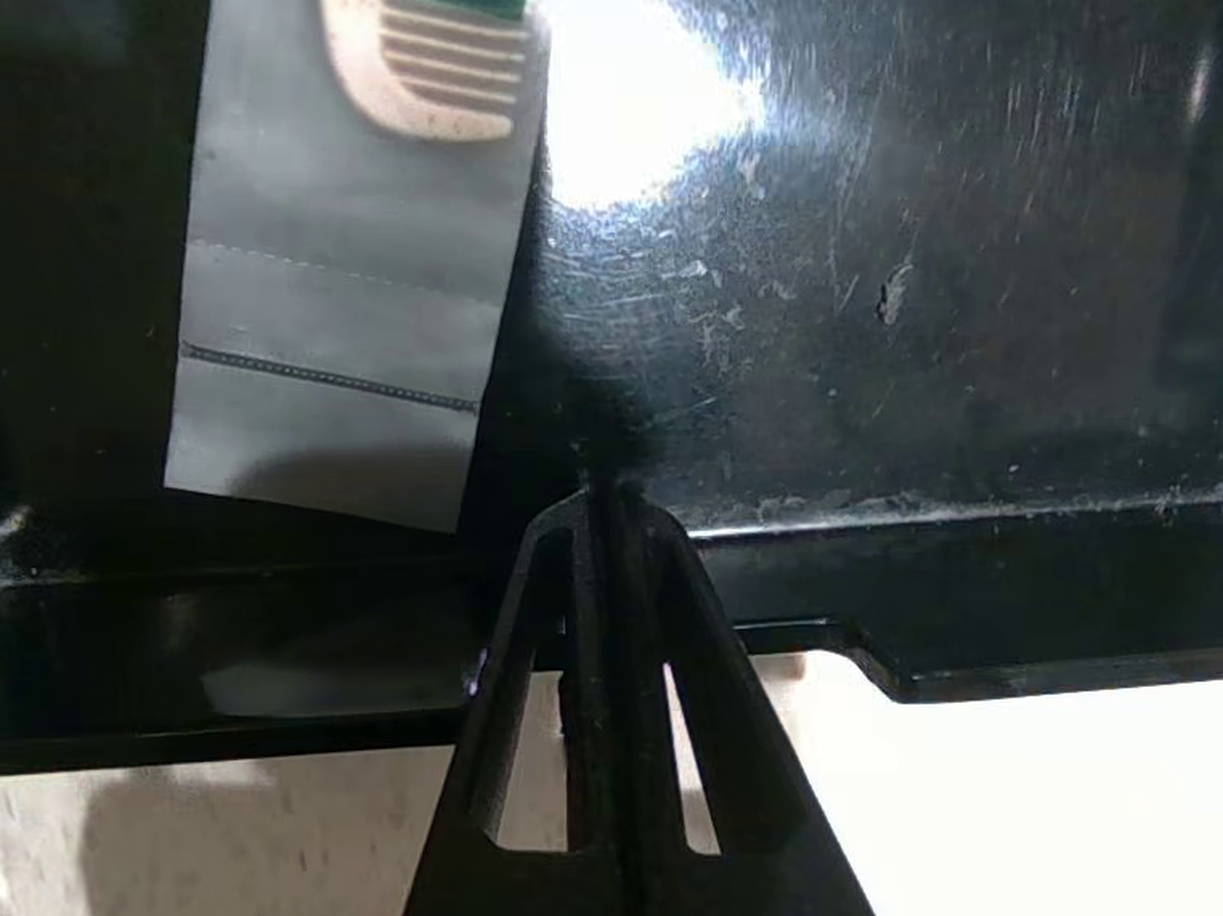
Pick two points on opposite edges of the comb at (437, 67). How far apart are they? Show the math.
Actual size ≈ 2.5 cm
Edge pixels: (333, 67), (525, 67)
Size in the image = 525 − 333 = 192 px
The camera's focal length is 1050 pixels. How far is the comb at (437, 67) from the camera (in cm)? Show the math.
Depth = focal length × actual size / size in the image = 1050 × 2.5 / 192 = 13.7 cm
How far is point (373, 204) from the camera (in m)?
0.138
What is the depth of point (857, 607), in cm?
14.3
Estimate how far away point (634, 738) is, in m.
0.091
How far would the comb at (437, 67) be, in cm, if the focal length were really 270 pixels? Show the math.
Depth = focal length × actual size / size in the image = 270 × 2.5 / 192 = 3.5 cm
